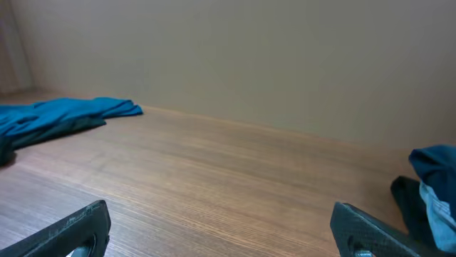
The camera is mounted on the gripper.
1. My fingers vs the black garment @ (404,185): how far apart, left to right?
29.6 cm right
